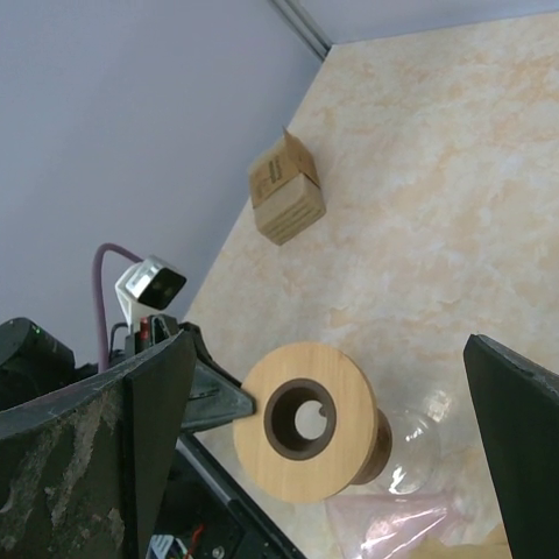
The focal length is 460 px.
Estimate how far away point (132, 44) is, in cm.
68.7
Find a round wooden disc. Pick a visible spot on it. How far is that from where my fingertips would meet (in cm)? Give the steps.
Where the fingertips would meet: at (329, 345), depth ≈ 14.9 cm
Round wooden disc: at (296, 478), depth ≈ 34.1 cm
Forward = object depth - fingertip depth = 34.1 - 14.9 = 19.2 cm
Right of the fingertips ≈ -3.0 cm
Down from the fingertips ≈ 12.6 cm
Distance = √(forward² + right² + down²) = √(19.2² + (-3.0)² + 12.6²) = 23.2 cm
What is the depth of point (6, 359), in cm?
35.4
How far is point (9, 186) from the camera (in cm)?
63.4
